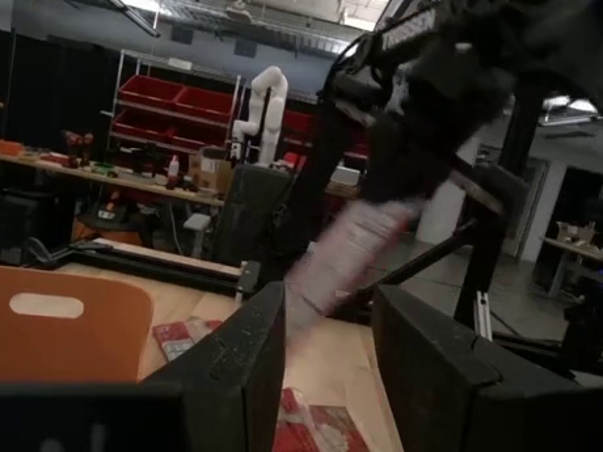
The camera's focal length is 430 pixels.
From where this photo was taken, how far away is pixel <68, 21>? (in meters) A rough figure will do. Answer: ~4.7 metres
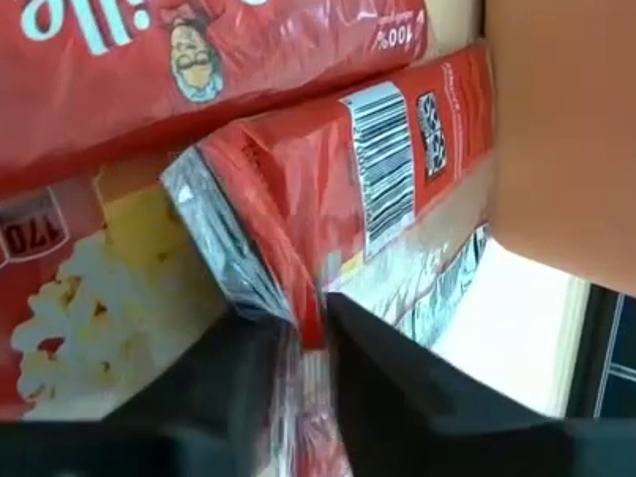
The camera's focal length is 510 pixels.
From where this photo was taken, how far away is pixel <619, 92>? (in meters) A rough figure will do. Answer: ~0.2 metres
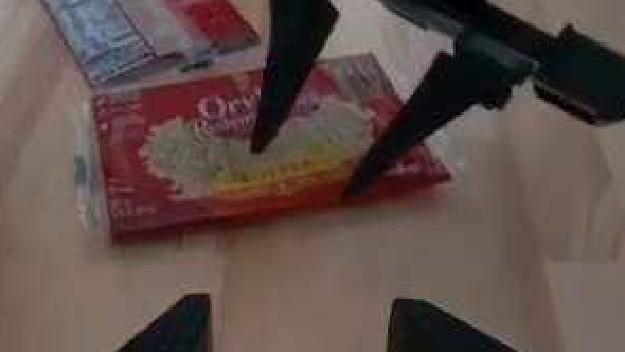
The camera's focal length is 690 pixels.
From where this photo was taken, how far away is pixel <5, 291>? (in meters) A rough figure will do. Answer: ~0.3 metres
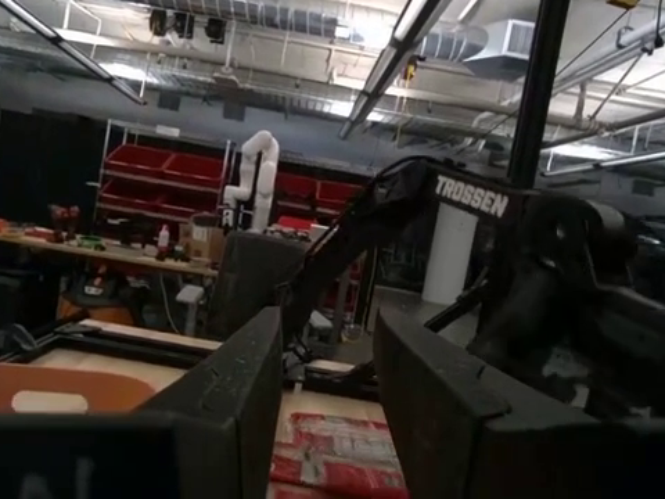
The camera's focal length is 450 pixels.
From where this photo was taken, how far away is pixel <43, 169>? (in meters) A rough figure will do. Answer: ~3.9 metres
